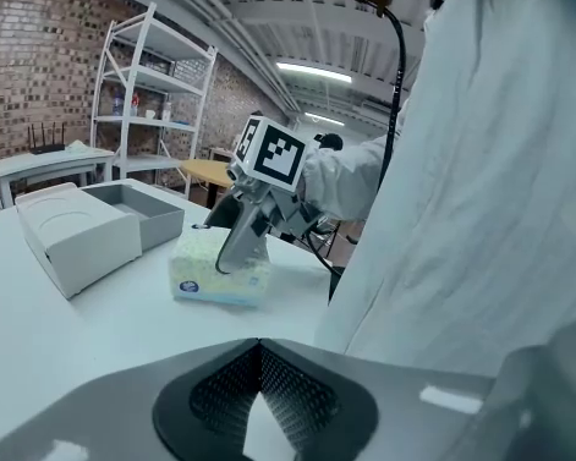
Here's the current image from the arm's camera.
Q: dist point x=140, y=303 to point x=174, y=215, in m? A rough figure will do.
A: 0.19m
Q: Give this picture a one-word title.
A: Workshop
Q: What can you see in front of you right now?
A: Another gripper with black-and-white square markers is at a patterned pack on a white table, next to an open box, with shelves and a brick wall behind.
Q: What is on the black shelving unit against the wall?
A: The shelving unit is white; it holds a few small items.
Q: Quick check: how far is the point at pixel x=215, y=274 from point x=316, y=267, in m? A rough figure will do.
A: 0.25m
